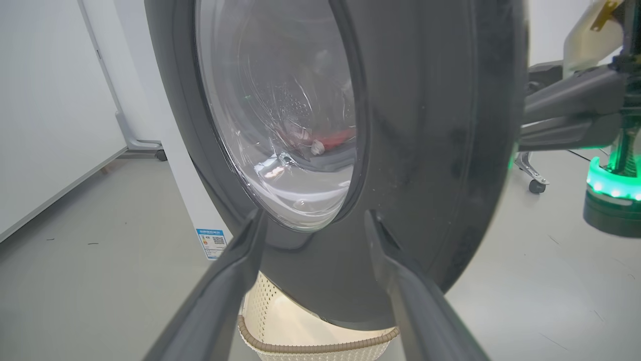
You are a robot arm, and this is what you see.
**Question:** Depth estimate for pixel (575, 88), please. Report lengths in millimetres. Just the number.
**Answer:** 110

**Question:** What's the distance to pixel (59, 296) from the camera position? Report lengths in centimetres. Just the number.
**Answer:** 58.5

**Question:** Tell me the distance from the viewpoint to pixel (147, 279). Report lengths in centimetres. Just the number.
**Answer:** 63.6

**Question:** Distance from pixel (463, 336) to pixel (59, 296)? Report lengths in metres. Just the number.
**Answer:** 0.893

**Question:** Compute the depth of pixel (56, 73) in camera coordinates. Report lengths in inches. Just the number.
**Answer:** 30.9

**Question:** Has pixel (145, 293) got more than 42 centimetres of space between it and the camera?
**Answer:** yes

